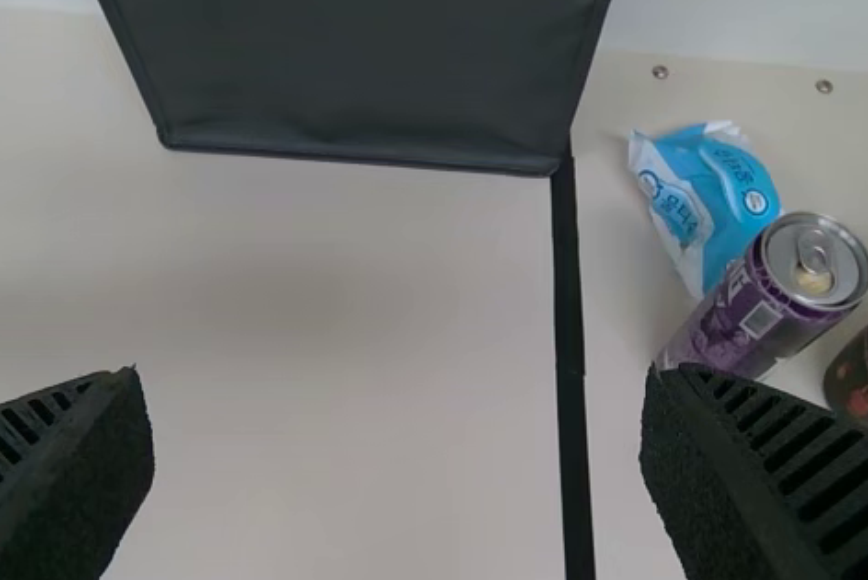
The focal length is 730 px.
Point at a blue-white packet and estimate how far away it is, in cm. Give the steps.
Pixel: (710, 192)
Edge pixels: (656, 220), (761, 167)
Span in pixels = sqrt((761 - 656)^2 + (220 - 167)^2) = 118 px
Physical span: about 7.7 cm
Distance = focal length * physical span / span in pixels = 730 * 7.7 / 118 = 47.6 cm
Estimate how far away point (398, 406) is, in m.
0.455
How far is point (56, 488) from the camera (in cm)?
8.4
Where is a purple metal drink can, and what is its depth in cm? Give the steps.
Pixel: (800, 277)
Edge pixels: (727, 272), (803, 348)
Span in pixels = sqrt((803 - 727)^2 + (348 - 272)^2) = 107 px
Physical span: about 5.2 cm
Distance = focal length * physical span / span in pixels = 730 * 5.2 / 107 = 35.5 cm
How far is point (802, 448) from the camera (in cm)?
9.0
